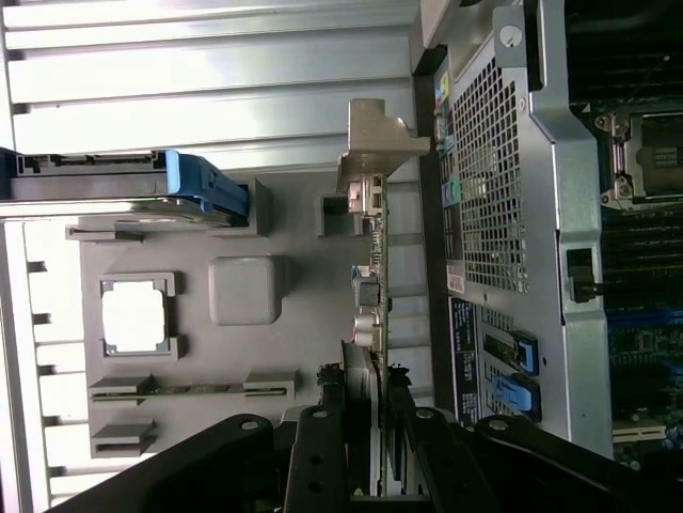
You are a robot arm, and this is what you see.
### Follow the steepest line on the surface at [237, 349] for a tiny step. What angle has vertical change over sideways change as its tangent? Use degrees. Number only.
0

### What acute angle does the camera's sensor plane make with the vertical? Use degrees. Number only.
88

